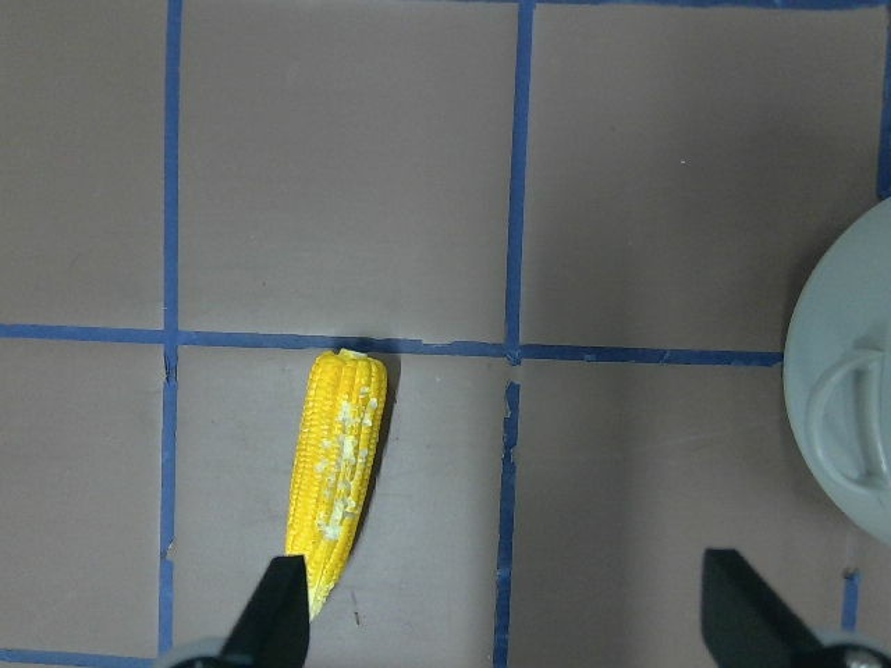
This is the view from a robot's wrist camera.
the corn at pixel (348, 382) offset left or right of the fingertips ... left 0.08 m
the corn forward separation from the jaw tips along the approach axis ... 0.24 m
